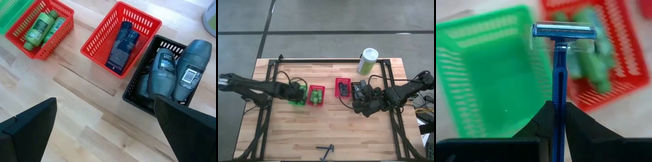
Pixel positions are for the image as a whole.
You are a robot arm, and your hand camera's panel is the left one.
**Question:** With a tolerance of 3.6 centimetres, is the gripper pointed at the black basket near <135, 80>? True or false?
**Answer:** False

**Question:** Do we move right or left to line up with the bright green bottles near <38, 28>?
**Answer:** The answer is left.

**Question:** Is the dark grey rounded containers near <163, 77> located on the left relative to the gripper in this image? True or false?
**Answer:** False

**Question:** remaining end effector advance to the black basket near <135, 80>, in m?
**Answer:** 0.19 metres or so.

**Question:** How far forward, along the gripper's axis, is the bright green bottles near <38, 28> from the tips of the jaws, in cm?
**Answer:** Approx. 29 centimetres.

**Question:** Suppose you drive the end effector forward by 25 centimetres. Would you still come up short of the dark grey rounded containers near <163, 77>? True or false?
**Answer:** False

